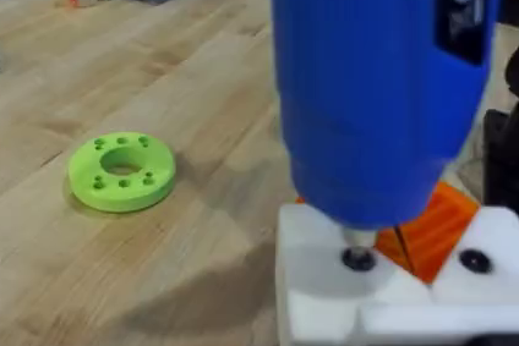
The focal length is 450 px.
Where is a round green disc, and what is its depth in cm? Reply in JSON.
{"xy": [123, 165], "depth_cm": 39.9}
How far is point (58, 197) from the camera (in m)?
0.366
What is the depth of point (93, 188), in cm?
35.3
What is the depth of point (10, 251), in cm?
32.0
